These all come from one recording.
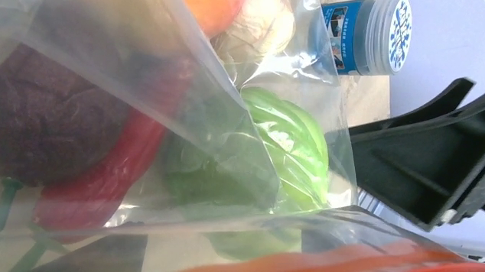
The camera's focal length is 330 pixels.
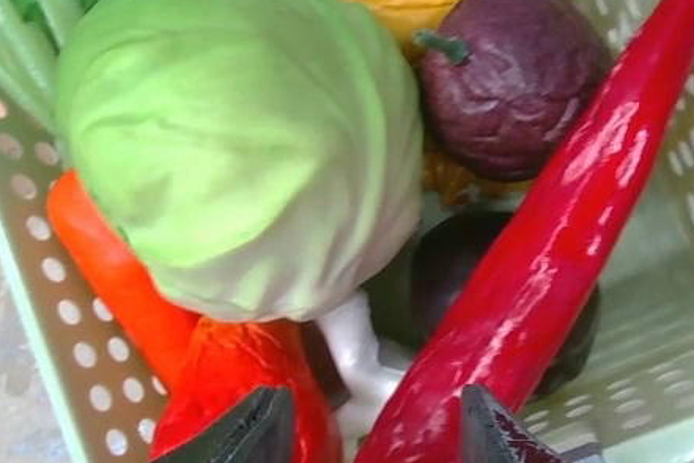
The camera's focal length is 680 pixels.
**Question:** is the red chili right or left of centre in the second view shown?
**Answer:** Right

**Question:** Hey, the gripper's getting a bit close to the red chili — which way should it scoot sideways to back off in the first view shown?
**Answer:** Right

